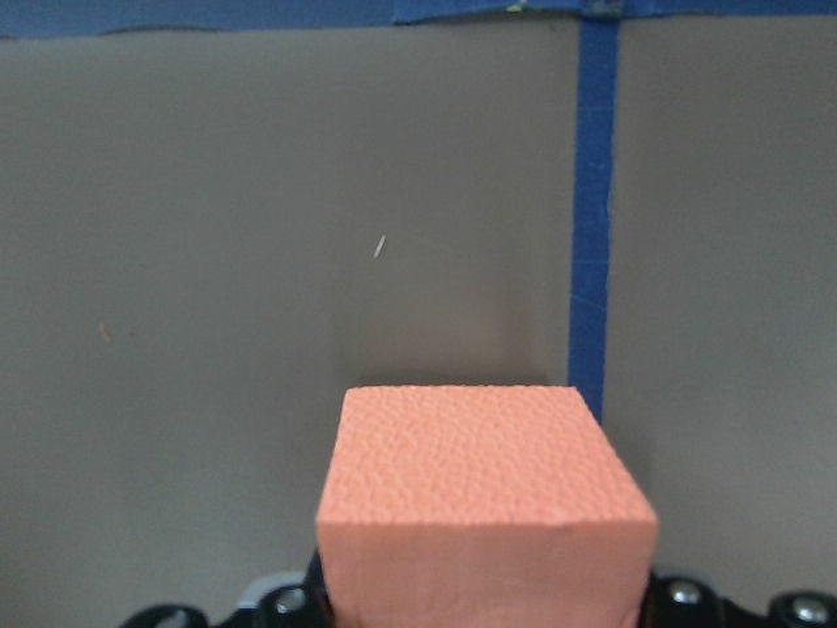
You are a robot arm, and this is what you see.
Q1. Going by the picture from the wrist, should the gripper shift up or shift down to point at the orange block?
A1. up

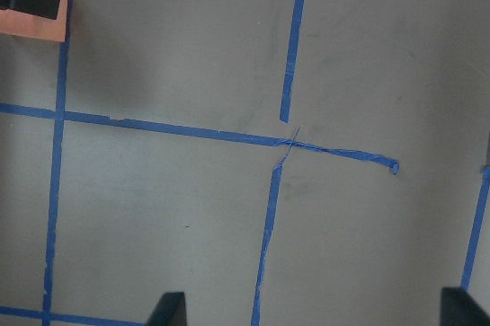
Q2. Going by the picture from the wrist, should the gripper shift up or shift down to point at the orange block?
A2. up

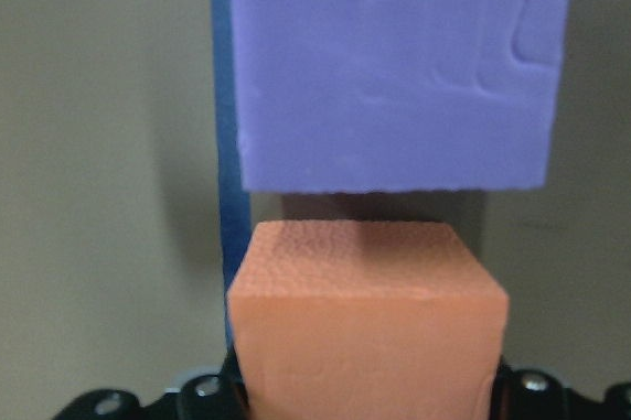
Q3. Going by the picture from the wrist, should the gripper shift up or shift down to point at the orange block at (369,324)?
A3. up

